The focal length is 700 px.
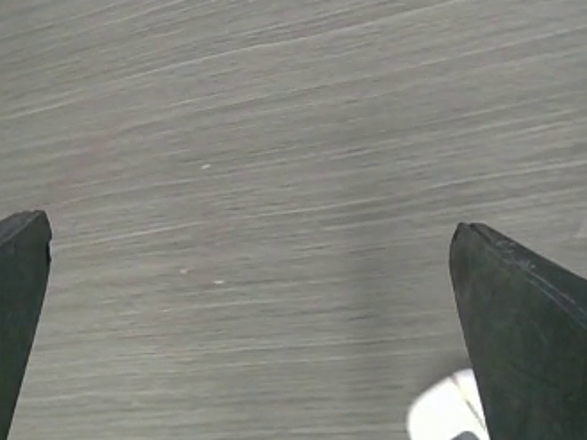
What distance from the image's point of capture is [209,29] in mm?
397

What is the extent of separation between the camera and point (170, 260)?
0.37 metres

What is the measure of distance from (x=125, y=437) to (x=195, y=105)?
178 mm

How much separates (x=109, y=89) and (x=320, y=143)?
0.464ft

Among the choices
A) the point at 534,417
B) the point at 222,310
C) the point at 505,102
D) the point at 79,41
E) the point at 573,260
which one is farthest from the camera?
the point at 79,41

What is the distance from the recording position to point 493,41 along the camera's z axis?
1.106 feet

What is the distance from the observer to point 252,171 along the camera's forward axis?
1.200ft

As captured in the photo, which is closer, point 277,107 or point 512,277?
point 512,277

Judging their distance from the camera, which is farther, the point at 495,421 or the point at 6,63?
the point at 6,63

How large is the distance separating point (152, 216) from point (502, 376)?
0.927 feet

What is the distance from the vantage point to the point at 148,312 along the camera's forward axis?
36.8 cm

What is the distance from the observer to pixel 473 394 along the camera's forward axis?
0.29m

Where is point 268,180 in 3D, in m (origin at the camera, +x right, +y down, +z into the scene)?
(-0.013, -0.021, 0.361)

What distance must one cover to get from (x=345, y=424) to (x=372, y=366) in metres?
0.03

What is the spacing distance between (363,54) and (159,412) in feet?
0.68

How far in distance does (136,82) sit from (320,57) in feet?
0.37

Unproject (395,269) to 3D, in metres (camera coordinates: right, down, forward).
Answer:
(0.047, 0.022, 0.329)

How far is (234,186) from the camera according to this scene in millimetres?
368

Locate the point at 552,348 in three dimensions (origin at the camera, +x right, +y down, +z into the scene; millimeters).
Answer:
(36, 18, 101)

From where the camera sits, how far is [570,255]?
305 millimetres

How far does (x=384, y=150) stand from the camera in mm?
344

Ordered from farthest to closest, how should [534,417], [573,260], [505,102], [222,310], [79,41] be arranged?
[79,41] → [222,310] → [505,102] → [573,260] → [534,417]

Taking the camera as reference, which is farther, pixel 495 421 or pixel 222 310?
pixel 222 310
